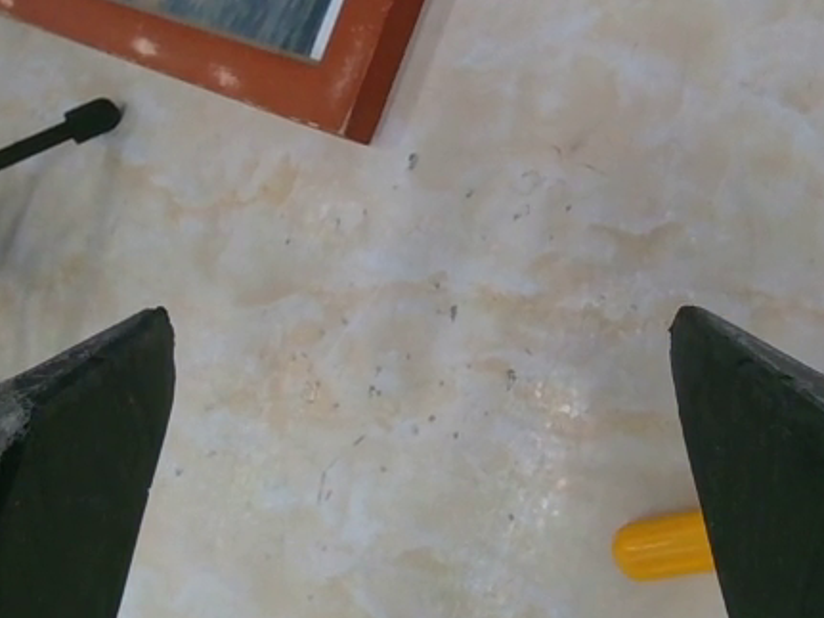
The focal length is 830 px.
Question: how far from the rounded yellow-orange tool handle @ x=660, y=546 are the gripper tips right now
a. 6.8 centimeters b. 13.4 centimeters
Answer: b. 13.4 centimeters

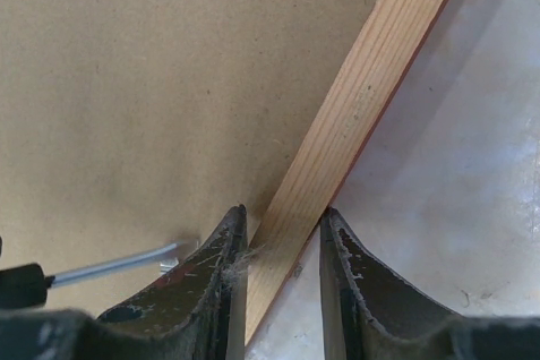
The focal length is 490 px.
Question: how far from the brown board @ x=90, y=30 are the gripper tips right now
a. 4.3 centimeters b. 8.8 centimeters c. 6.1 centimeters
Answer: b. 8.8 centimeters

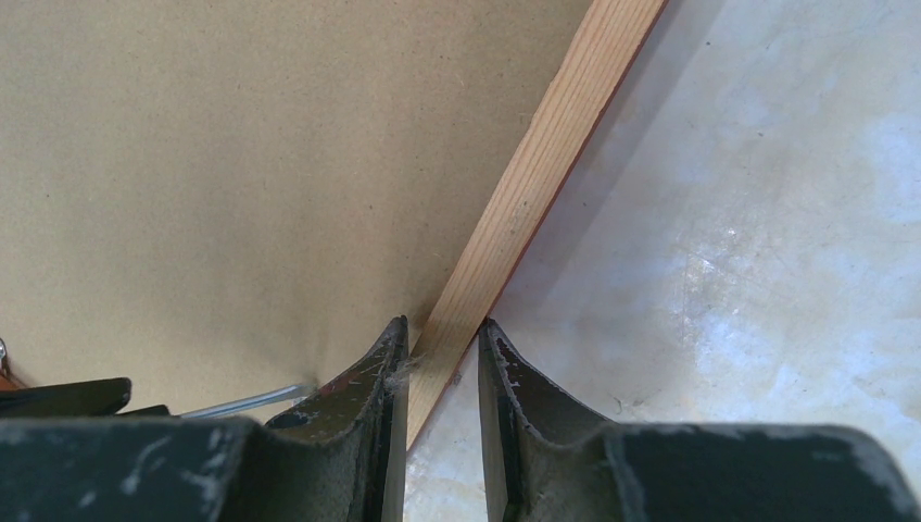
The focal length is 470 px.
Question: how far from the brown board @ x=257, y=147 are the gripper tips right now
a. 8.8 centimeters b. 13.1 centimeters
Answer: a. 8.8 centimeters

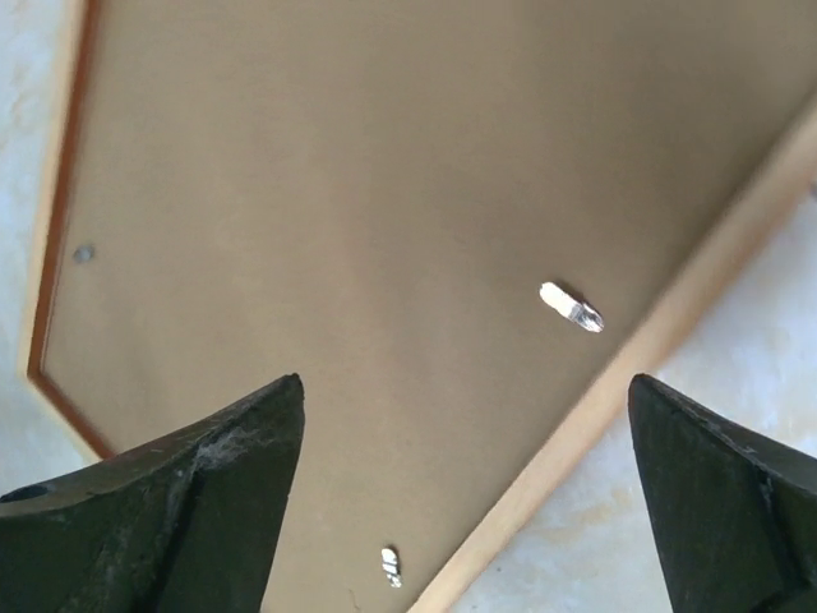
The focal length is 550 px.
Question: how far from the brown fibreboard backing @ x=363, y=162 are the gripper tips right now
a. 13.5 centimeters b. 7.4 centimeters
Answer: a. 13.5 centimeters

